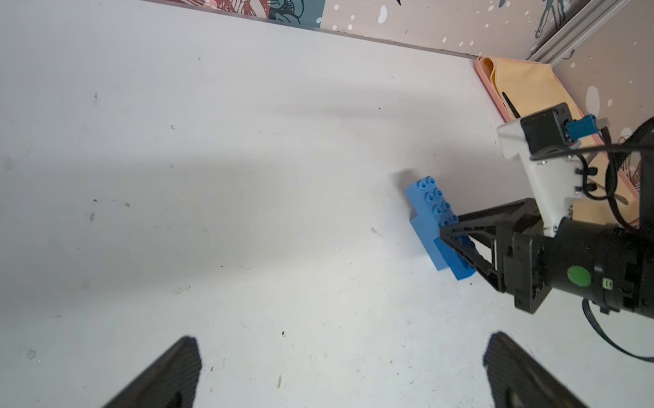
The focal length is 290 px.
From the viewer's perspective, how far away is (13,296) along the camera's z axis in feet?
0.729

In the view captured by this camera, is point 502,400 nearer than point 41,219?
Yes

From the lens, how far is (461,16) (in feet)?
1.822

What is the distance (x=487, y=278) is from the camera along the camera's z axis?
0.916ft

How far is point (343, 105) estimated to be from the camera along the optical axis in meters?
0.405

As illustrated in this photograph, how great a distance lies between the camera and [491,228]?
0.878 feet

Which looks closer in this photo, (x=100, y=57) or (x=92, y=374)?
(x=92, y=374)

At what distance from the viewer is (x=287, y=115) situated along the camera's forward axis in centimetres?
36.6

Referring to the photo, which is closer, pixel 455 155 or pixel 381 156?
pixel 381 156

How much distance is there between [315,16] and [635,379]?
672 millimetres

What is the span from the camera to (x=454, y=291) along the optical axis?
347 millimetres

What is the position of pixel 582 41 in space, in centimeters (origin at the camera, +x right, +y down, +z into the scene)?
(58.0, -34.4, 61.7)

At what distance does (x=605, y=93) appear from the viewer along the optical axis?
1.950ft

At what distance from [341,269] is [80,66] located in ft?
1.077

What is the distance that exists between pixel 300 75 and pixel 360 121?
10.2 cm

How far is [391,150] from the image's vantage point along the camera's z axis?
40.2 cm

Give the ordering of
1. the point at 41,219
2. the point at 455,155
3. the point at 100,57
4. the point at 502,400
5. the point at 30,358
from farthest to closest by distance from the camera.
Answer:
the point at 455,155
the point at 100,57
the point at 41,219
the point at 30,358
the point at 502,400

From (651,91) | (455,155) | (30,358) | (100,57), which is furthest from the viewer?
(651,91)

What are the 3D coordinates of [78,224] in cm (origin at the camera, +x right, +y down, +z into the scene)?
(-20.1, 1.5, 25.1)

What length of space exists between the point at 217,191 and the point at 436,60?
0.467 m

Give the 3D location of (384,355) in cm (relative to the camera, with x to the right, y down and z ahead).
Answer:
(5.6, 13.5, 29.2)

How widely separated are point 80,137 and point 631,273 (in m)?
0.449

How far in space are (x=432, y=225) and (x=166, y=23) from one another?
394 millimetres
